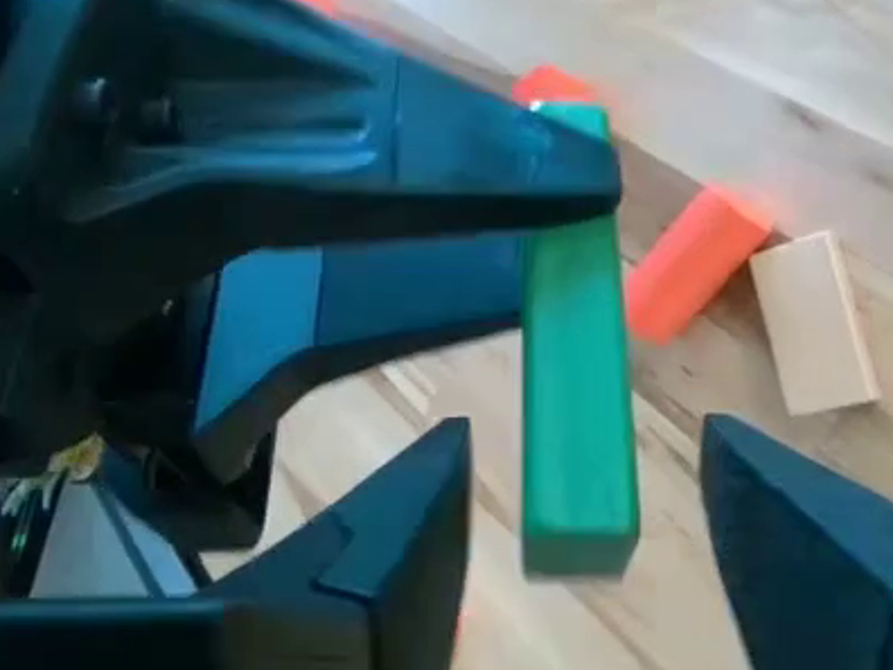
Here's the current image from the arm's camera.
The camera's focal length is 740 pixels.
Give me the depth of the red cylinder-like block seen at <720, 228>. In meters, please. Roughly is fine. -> Approximately 0.27m.
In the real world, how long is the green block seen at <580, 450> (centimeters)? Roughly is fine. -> I make the green block seen at <580, 450> about 5cm.
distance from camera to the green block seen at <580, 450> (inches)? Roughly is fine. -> The camera is 4in from the green block seen at <580, 450>.
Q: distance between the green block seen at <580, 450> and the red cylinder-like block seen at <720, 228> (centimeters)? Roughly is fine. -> Approximately 20cm.
